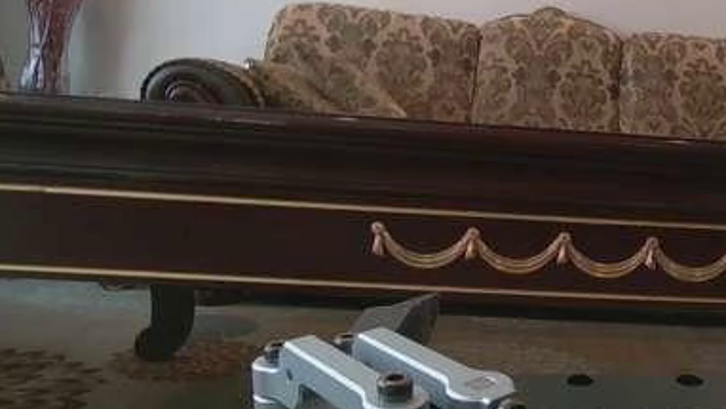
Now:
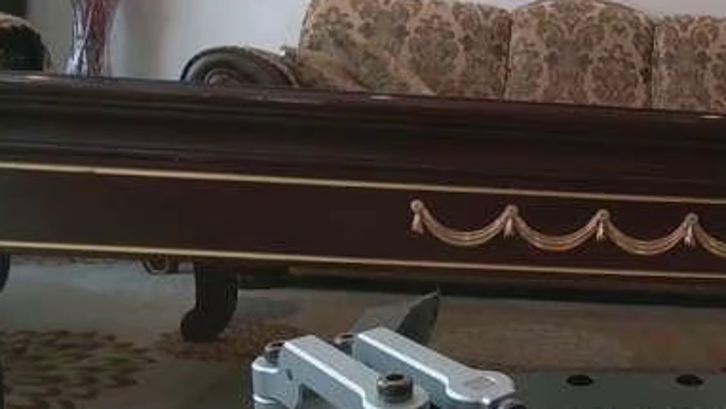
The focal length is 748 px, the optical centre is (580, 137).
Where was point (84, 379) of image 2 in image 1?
[31, 401]
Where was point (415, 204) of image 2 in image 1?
[375, 226]
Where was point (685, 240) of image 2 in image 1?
[645, 264]
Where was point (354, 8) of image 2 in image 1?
[321, 21]
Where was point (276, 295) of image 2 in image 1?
[236, 312]
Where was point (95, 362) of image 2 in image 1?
[44, 383]
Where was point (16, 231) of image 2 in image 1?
out of view
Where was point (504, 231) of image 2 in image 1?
[465, 253]
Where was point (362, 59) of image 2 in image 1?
[328, 73]
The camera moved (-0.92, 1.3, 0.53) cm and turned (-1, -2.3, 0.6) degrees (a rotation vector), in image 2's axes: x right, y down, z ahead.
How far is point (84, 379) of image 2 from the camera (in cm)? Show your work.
Match in image 1: (31, 401)
Lens distortion: too large to triangulate
Estimated depth ≈ 128.1 cm
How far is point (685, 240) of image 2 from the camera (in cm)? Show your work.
Match in image 1: (645, 264)
Lens distortion: small
With the camera's turn undone = (645, 264) rotated by (1, 2.3, -0.6) degrees = (676, 250)
Parallax in y = 250 - 240 = 10 px
Pixels from centre = 250 - 137 = 113 px
Depth = (focal length * move down - pixels from centre * move ahead) / parallax = (748 * 1.3 - 113 * 0.53) / 10 = (972.4 - 59.89) / 10 = 912.51 / 10 = 91.3 cm
